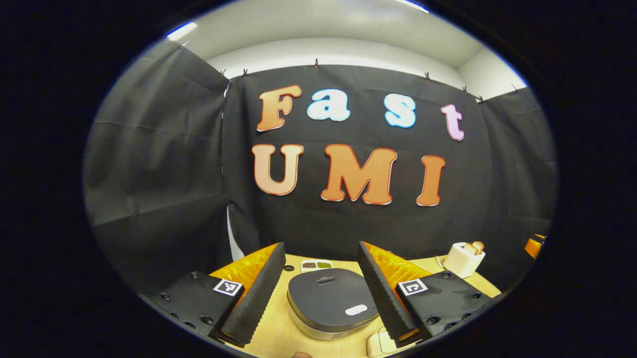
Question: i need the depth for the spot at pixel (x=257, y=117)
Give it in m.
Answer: 0.816 m

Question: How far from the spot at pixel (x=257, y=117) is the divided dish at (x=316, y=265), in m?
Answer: 0.964 m

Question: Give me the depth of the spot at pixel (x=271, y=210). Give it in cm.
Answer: 85.7 cm

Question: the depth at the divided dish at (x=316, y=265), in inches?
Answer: 26.2 in

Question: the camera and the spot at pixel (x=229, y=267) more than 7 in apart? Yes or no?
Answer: No

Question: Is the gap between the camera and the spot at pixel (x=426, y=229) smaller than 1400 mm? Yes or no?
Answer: Yes

